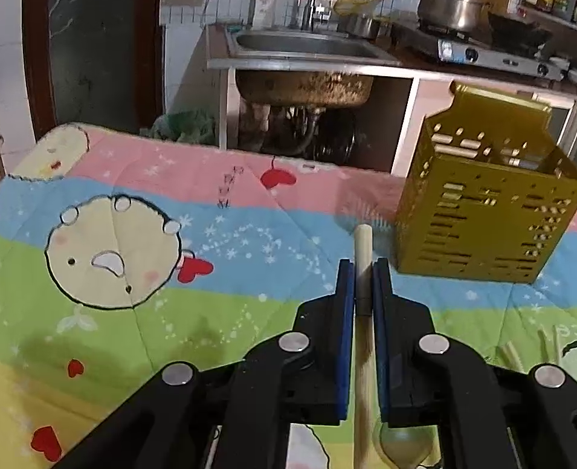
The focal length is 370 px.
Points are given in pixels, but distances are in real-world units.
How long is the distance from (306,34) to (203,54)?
43.6 centimetres

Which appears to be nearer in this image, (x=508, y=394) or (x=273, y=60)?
(x=508, y=394)

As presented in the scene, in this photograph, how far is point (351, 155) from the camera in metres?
1.453

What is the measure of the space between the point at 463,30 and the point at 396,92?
15.46 inches

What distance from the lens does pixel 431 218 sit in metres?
0.293

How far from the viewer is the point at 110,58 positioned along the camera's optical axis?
1295 mm

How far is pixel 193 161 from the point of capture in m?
0.441

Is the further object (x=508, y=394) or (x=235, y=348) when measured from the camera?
(x=235, y=348)

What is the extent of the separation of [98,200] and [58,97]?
4.528 ft

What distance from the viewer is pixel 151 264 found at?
1.037ft

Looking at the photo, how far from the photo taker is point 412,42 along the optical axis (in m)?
1.162

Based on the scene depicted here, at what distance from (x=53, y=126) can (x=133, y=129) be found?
1.343 ft

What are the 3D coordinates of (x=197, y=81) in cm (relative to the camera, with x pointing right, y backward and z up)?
(-39.7, -143.0, 61.0)

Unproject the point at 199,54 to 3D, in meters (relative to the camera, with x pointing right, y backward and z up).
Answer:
(-0.388, -1.355, 0.702)

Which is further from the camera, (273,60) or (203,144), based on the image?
(203,144)

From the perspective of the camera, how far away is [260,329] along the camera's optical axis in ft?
0.916

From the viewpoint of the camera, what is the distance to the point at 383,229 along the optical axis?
0.378 meters

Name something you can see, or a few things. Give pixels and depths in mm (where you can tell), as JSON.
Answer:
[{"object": "pale wooden chopstick", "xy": [364, 375]}, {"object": "metal spoon", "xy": [404, 453], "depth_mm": 202}, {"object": "pot", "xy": [449, 3], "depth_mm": 1044}, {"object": "sink", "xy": [301, 45]}, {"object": "gold perforated utensil holder", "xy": [489, 211], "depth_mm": 277}, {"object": "colourful cartoon quilt", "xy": [120, 230], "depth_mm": 340}]
